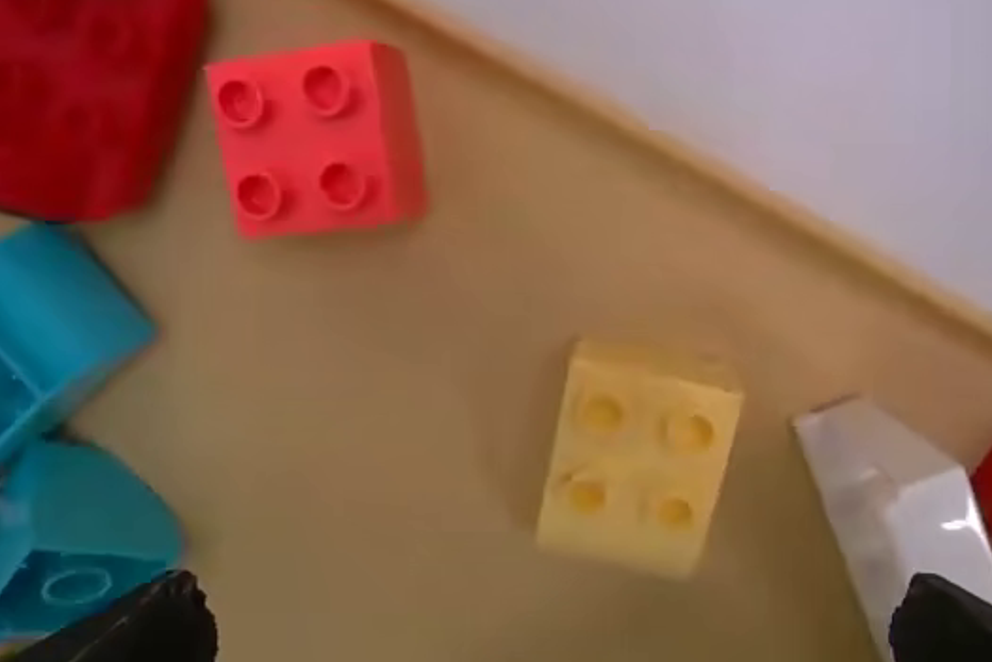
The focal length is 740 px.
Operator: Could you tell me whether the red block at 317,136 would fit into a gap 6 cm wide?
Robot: Yes.
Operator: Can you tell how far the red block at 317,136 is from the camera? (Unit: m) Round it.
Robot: 0.13 m.
